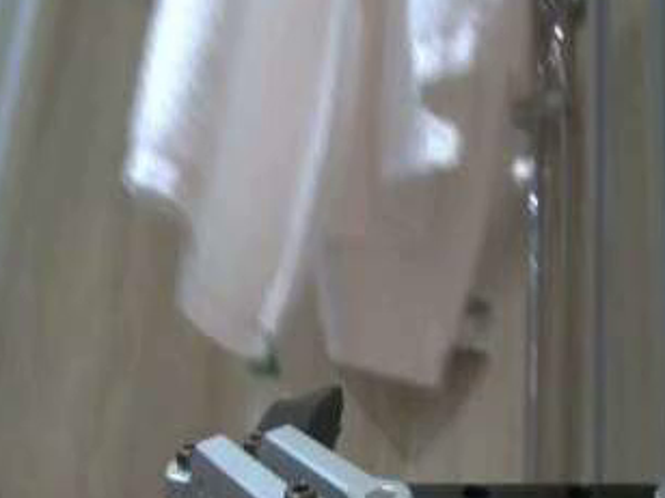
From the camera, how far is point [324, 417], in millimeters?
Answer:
about 186 millimetres
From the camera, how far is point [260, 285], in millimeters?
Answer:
about 368 millimetres
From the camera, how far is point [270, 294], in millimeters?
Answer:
about 361 millimetres
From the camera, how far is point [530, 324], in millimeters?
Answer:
about 1146 millimetres
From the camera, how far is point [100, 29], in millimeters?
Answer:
about 1189 millimetres
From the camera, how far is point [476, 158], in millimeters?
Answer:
about 419 millimetres
